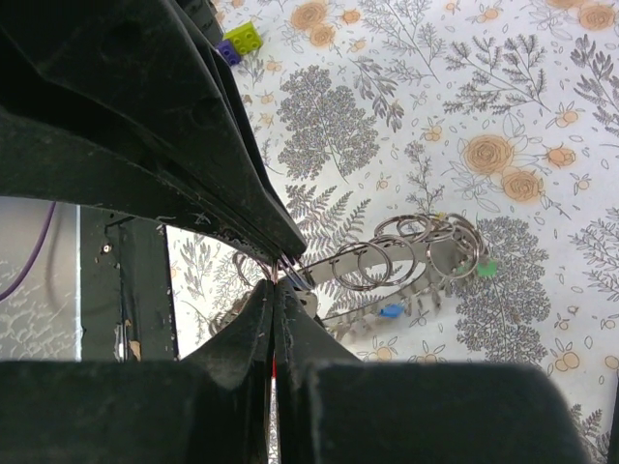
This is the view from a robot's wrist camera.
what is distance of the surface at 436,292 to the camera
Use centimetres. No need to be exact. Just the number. 36
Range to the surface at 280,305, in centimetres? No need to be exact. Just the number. 11
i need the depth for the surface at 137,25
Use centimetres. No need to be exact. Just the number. 7
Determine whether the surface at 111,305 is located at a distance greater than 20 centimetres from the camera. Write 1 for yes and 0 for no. 1
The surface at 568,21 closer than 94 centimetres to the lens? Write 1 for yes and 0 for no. 1
